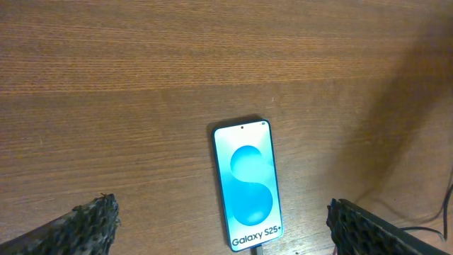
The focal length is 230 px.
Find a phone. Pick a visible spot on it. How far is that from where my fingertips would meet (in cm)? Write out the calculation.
Where the fingertips would meet: at (224, 209), depth ≈ 9.5 cm
Phone: at (243, 140), depth ≈ 28.3 cm
Forward = object depth - fingertip depth = 28.3 - 9.5 = 18.8 cm
Right of the fingertips ≈ 2.1 cm
Down from the fingertips ≈ -1.8 cm
Total distance = sqrt(forward^2 + right^2 + down^2) = sqrt(18.8^2 + 2.1^2 + (-1.8)^2) = 19.0 cm
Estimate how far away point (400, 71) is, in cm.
38.0
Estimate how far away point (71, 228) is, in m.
0.069
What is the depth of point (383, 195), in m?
0.376
